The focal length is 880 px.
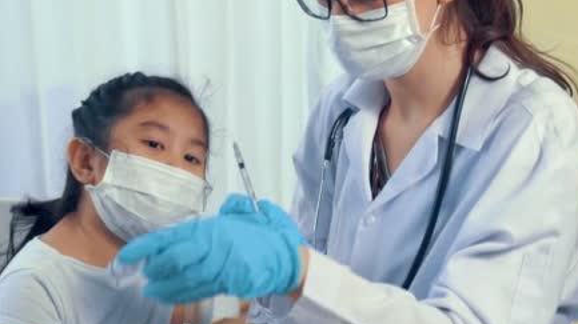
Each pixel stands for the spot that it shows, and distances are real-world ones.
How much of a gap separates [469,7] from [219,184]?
128 cm

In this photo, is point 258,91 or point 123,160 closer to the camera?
point 123,160

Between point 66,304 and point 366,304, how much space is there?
0.49 meters

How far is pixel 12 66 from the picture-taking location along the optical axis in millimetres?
1903

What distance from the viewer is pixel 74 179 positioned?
1.32 meters

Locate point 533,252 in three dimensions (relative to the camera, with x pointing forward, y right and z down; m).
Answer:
(0.99, 0.28, 0.10)

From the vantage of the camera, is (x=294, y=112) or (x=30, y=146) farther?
(x=294, y=112)

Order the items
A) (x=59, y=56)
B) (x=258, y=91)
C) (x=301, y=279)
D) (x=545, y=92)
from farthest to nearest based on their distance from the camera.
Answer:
(x=258, y=91) → (x=59, y=56) → (x=545, y=92) → (x=301, y=279)

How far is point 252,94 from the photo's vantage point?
2.38m

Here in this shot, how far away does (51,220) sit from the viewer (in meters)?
1.38

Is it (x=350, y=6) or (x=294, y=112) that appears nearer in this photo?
(x=350, y=6)

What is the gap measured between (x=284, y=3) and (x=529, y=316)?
1.51 meters

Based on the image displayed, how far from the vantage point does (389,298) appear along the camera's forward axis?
92cm

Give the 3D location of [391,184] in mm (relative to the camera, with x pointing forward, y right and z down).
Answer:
(1182, 139, 31)

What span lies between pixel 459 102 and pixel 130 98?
48cm

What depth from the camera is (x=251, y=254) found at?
0.82 m

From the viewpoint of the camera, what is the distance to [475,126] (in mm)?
1135

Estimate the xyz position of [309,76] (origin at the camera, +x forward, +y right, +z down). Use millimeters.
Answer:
(2478, 56, -241)

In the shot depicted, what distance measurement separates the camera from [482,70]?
3.84ft

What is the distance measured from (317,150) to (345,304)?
541mm

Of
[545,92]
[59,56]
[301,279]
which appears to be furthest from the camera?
[59,56]

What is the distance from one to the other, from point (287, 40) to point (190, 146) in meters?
1.18

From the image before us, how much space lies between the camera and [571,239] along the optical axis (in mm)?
1044
